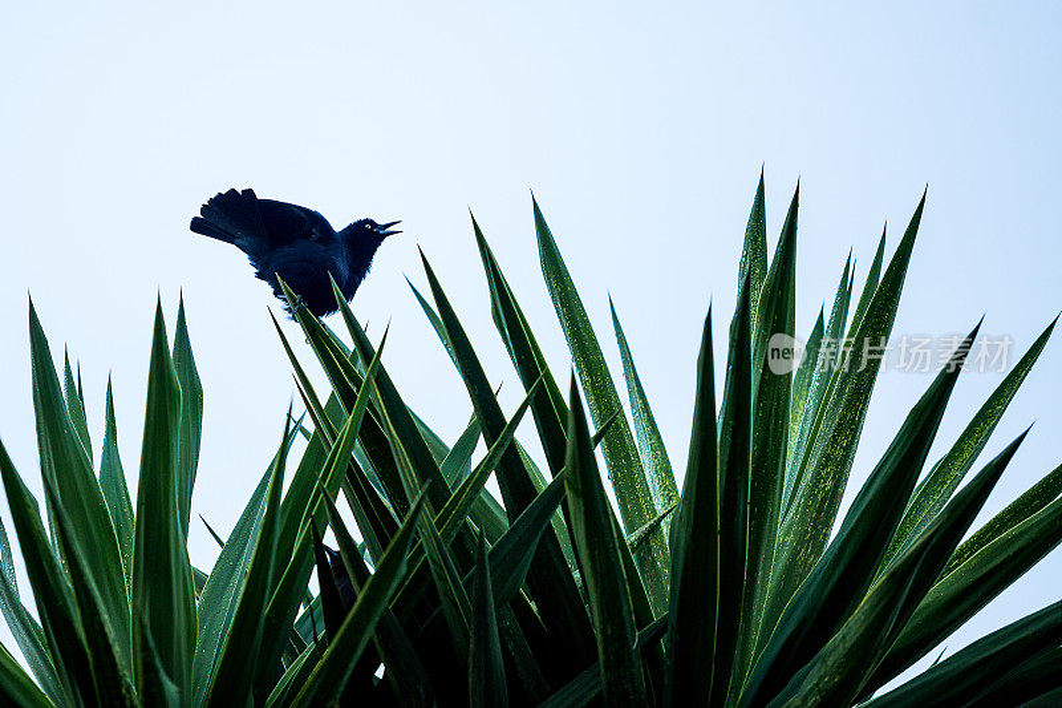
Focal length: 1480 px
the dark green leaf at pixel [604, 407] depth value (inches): 54.9
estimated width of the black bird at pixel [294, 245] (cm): 10.4
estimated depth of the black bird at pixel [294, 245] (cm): 169.9
